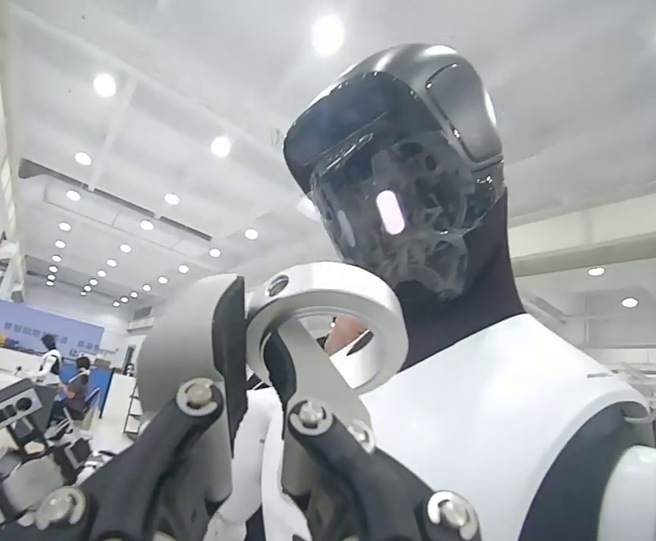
Input: Tell me the distance from the viewpoint to the spot at <75, 271>.
Output: Depth: 6.79 metres.
Input: Answer this for the image: the spot at <33, 504> closer to the camera than the spot at <11, 244>? (Y/N)
Output: Y
Input: How far are the spot at <11, 244> and the spot at <33, 504> from each other?
Output: Close to 8.08 metres.
